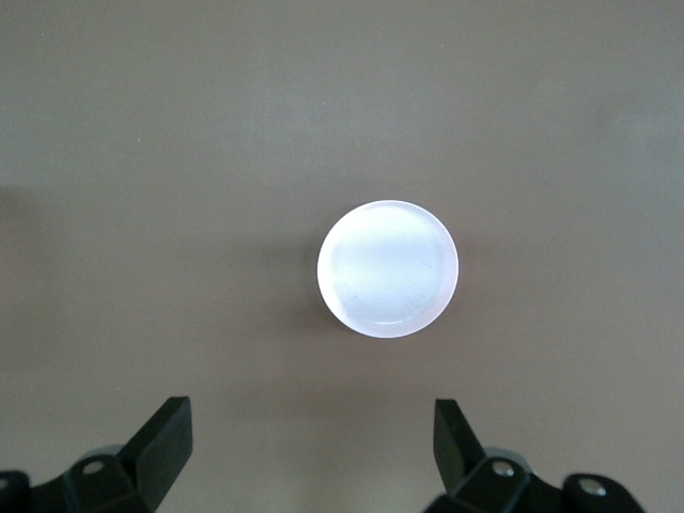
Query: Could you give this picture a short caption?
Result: Pale disc on a plain surface before a gripper
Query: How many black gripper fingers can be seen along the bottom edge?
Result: Two black gripper fingers are visible.
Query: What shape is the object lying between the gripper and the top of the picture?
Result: It is round, like a circle.
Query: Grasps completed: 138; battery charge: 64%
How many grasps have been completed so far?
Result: 138 grasps
Query: Can you tell how far pixel (248, 28) is from the camera?
Result: 50.5 centimeters
